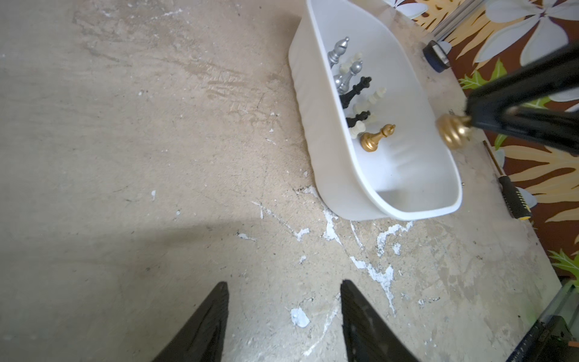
viewer distance to the spot at pixel (452, 265)	27.4 centimetres
distance camera to the spot at pixel (472, 255)	30.8 centimetres
depth reading for the spot at pixel (510, 343)	27.8 centimetres
depth of the spot at pixel (514, 66)	55.8 centimetres
the spot at pixel (511, 324) depth value	29.5 centimetres
the spot at pixel (163, 157) distance to camera	14.9 centimetres
est. distance the spot at pixel (452, 265) to the spot at pixel (472, 255)	6.7 centimetres
